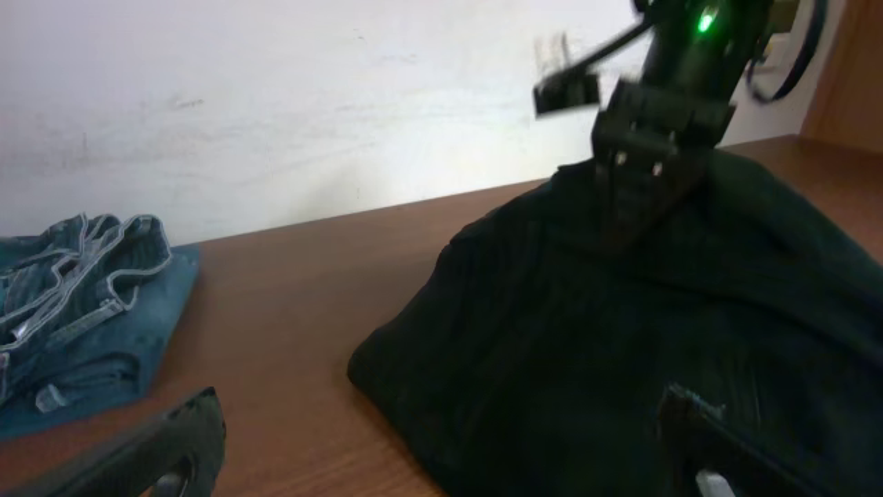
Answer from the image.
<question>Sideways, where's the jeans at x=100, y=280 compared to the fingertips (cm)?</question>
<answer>Left: 26.9 cm</answer>
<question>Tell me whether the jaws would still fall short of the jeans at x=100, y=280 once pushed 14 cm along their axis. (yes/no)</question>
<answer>Yes</answer>
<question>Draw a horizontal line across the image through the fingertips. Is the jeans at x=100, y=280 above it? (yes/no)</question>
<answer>Yes</answer>
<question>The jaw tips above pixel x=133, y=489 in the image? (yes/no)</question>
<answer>Yes</answer>
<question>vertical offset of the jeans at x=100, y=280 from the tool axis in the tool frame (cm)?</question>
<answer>Down: 10.3 cm</answer>
